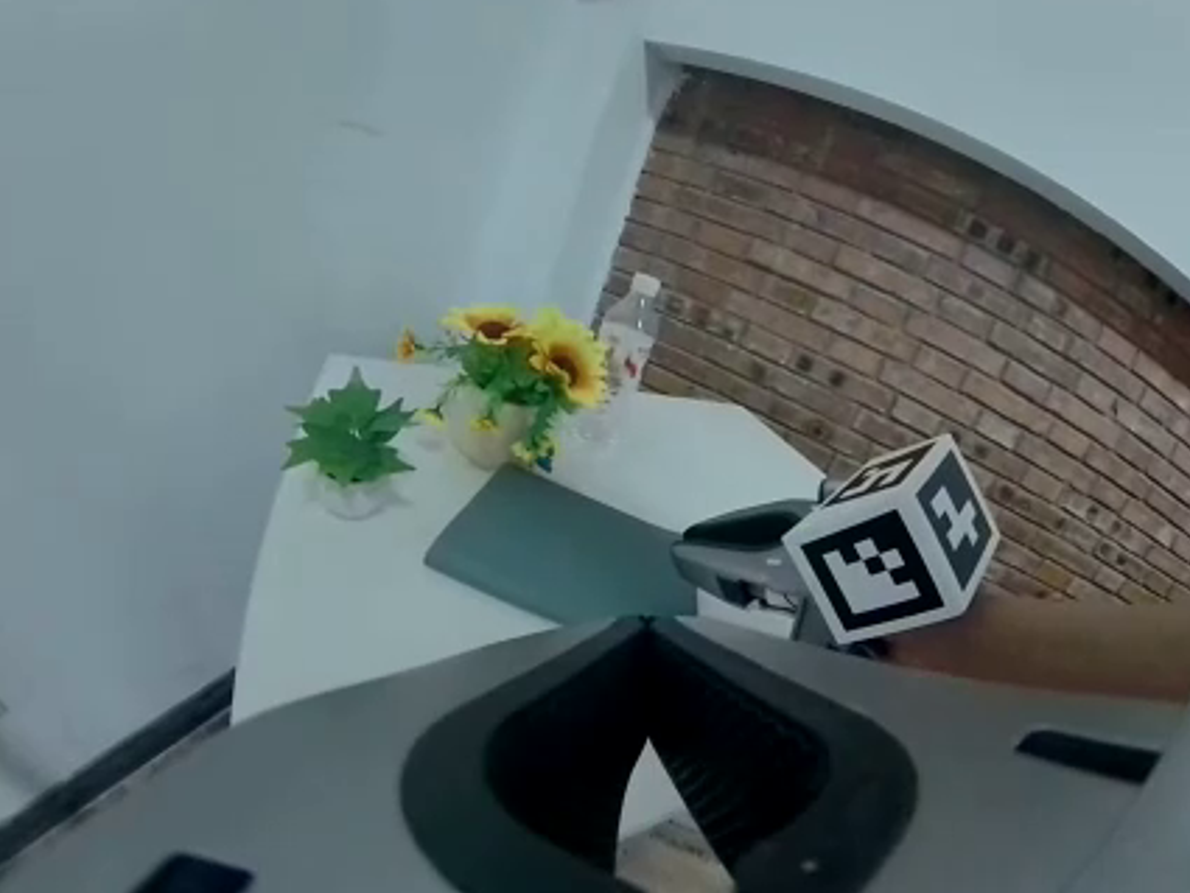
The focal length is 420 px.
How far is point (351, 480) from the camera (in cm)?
27.9
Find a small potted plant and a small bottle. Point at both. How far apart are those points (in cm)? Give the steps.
Small potted plant: pixel (345, 432), depth ≈ 28.4 cm
Small bottle: pixel (634, 320), depth ≈ 49.3 cm
Offset across the image ≈ 24.5 cm
Depth offset = 49.3 − 28.4 = 20.9 cm
Straight-line distance = √(offset across the image² + depth offset²) = √(24.5² + 20.9²) = 32.2 cm
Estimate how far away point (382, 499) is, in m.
0.316
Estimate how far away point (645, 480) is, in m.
0.530
